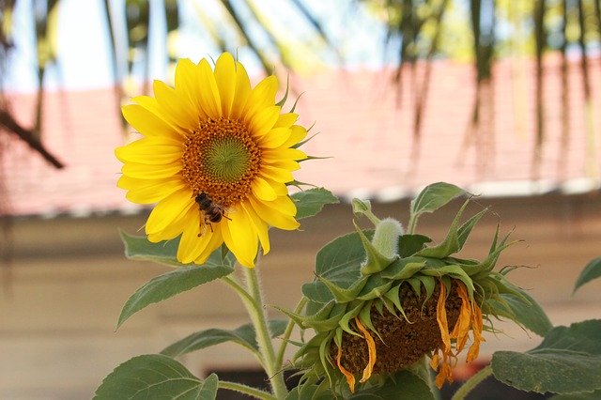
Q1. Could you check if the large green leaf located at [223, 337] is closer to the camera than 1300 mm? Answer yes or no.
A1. Yes.

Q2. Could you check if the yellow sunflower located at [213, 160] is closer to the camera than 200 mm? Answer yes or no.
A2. No.

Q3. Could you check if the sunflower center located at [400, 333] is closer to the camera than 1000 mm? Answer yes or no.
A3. Yes.

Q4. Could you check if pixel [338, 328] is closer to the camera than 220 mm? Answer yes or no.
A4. No.

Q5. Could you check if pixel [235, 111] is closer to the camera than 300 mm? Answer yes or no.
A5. No.

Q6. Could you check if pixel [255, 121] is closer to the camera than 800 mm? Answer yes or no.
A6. Yes.

